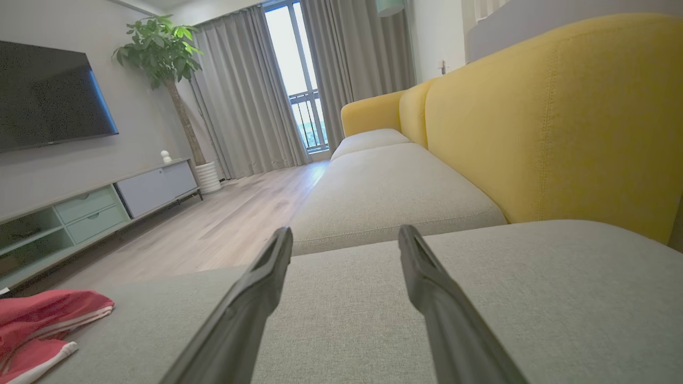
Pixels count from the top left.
The distance from the camera to point (x=482, y=282) comes out to 0.31 meters.
Measured from the camera, the closer of point (x=383, y=84) and point (x=468, y=183) is point (x=468, y=183).
The estimated depth of point (x=229, y=256) from the camera is 1.44 meters.
Of point (x=54, y=284) and point (x=148, y=44), the one nearer the lens is point (x=54, y=284).
The distance of point (x=229, y=256) from point (x=148, y=44) is about 2.61 meters.
Point (x=297, y=156) has a depth from the camera of 3.83 meters.
